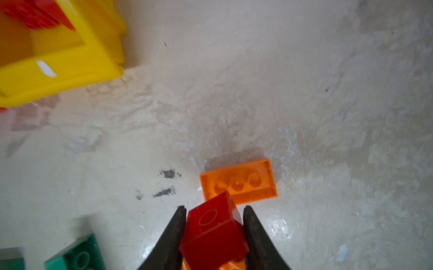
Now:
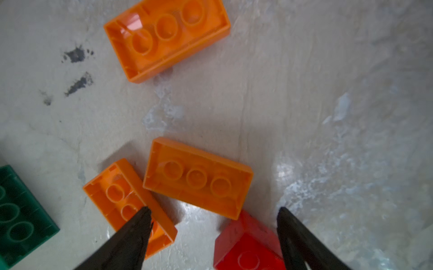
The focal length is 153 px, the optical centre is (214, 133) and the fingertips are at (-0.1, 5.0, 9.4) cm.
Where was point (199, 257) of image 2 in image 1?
out of view
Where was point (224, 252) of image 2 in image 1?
out of view
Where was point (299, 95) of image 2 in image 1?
[313, 237]
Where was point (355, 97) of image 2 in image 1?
[351, 248]
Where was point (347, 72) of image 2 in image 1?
[346, 230]
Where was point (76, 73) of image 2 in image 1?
[165, 184]
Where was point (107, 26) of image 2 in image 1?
[201, 175]
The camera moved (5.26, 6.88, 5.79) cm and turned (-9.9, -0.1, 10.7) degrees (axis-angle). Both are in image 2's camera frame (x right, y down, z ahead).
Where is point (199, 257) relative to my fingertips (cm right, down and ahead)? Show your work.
Same point in image 1: out of view, so can't triangulate
Depth ≈ 11.9 cm
Right of the camera ≈ -1.1 cm
Down from the camera ≈ 9.2 cm
From the fingertips = (right, down, depth) - fingertips = (-1.1, 9.2, 11.9) - (-0.1, 5.0, 9.4) = (-1.0, 4.2, 2.5) cm
Between the fingers? no
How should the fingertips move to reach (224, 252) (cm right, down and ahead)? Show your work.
Same point in image 1: out of view, so can't triangulate
Depth ≈ 9.1 cm
Right of the camera ≈ 0.7 cm
Down from the camera ≈ 6.6 cm
From the fingertips = (right, down, depth) - fingertips = (0.7, 6.6, 9.1) - (-0.1, 5.0, 9.4) = (0.8, 1.6, -0.3) cm
Between the fingers? maybe
